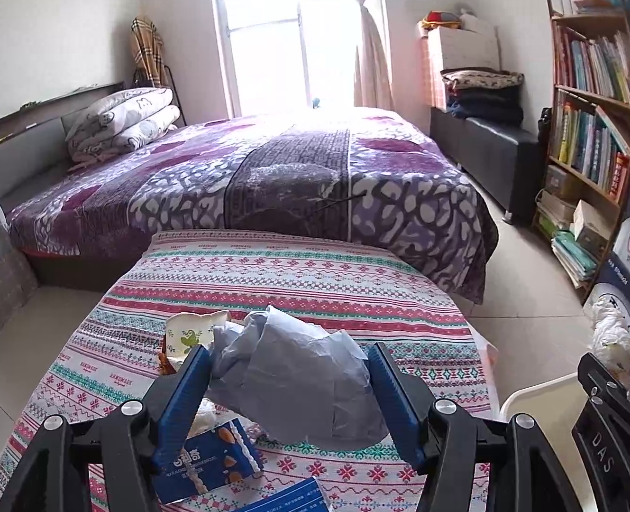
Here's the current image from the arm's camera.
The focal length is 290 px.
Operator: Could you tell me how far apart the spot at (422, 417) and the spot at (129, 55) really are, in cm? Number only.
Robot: 300
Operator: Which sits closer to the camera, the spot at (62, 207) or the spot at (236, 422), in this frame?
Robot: spot at (236, 422)
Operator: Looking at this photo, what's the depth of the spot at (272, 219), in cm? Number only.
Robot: 58
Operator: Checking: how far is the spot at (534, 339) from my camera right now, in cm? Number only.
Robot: 61
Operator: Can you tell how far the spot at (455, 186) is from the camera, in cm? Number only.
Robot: 55
